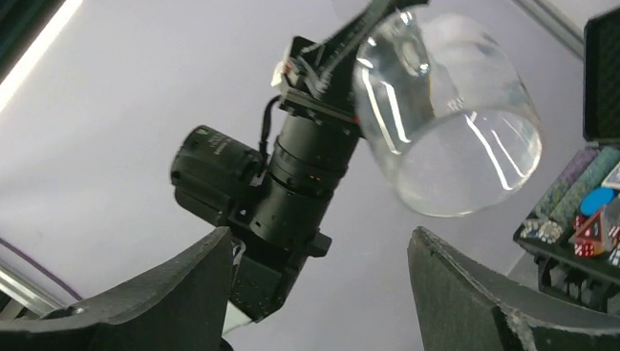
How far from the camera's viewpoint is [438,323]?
108 mm

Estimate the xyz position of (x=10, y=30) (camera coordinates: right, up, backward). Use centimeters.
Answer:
(-169.2, 81.9, -241.0)

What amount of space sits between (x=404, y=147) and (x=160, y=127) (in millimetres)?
692

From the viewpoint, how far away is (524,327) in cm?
6.2

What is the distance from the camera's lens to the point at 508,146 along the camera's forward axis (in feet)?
0.517

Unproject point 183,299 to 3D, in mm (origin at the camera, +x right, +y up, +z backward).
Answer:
(-29, -29, -96)

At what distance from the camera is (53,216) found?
2.527ft

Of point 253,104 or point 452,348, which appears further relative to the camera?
point 253,104

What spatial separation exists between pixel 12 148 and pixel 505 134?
2.826 feet

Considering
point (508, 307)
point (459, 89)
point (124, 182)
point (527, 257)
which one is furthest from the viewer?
point (124, 182)

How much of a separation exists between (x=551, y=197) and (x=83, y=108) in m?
0.832

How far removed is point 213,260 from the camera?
120mm

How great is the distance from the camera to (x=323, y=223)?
80.4 centimetres

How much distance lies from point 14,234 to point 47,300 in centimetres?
13.9

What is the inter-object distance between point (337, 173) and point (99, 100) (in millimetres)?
626

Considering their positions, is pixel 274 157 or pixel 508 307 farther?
pixel 274 157

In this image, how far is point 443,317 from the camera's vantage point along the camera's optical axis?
0.103m

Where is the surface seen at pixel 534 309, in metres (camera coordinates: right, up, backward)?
(0.041, -0.025, -0.073)

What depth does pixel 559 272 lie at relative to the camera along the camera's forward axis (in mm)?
591

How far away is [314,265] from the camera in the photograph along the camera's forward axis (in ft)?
2.651

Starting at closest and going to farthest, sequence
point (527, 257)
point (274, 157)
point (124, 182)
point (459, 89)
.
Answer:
point (459, 89) < point (274, 157) < point (527, 257) < point (124, 182)

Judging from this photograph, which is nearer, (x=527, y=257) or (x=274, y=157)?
(x=274, y=157)

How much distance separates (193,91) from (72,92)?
0.707 feet
